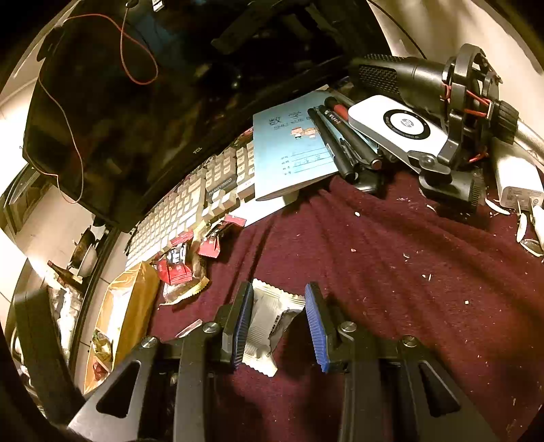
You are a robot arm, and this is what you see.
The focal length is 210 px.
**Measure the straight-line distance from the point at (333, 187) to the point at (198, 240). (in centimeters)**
16.4

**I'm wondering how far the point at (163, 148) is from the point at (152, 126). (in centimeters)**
4.9

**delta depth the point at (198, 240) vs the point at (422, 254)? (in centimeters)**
13.3

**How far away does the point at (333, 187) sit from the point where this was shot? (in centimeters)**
17.4

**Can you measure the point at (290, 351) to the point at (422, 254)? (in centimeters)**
10.4

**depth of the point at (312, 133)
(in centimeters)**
21.6

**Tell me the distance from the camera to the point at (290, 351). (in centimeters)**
12.2

